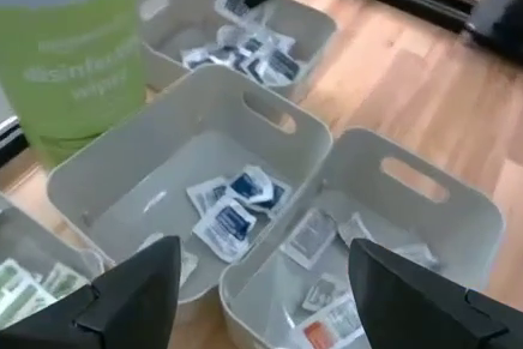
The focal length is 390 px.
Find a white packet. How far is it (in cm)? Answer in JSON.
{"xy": [324, 334], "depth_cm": 29.9}
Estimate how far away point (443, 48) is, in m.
0.534
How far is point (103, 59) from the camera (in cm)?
25.3
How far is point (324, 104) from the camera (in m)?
0.451
